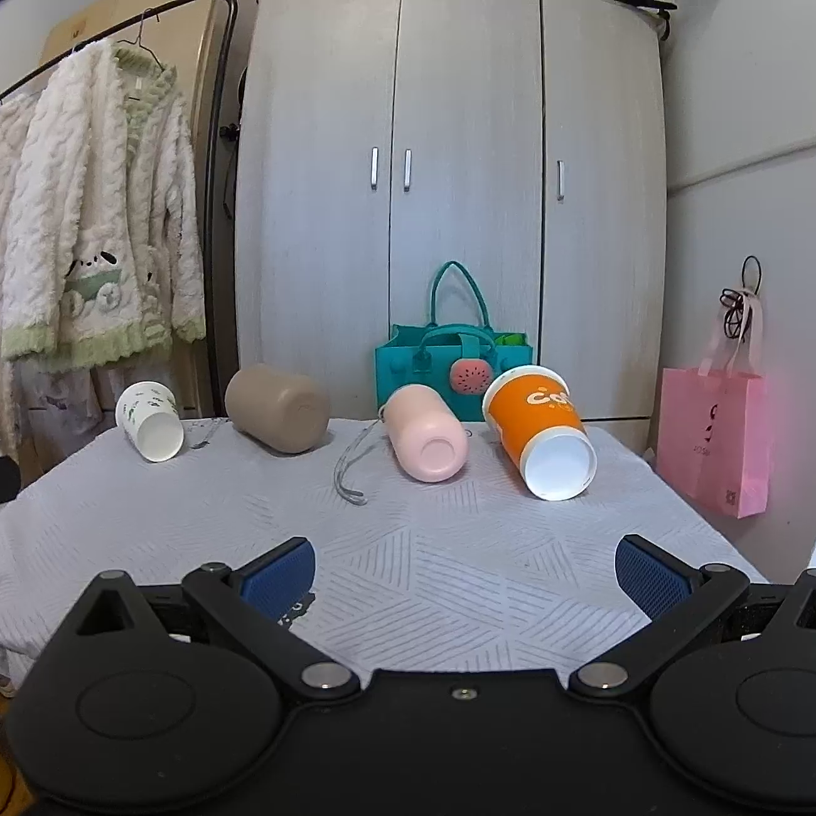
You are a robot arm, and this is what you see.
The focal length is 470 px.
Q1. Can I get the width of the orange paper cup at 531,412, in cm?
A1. 6.7 centimeters wide.

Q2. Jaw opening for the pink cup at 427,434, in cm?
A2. About 5.6 centimeters, judging by the image.

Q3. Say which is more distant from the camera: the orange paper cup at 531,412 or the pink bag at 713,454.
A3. My answer is the pink bag.

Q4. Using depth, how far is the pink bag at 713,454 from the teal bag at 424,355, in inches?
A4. It comes to 23.5 inches.

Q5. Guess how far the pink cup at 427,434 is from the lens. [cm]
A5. It's roughly 36.6 centimeters from the lens.

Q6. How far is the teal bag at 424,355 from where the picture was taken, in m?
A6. Approximately 0.846 meters.

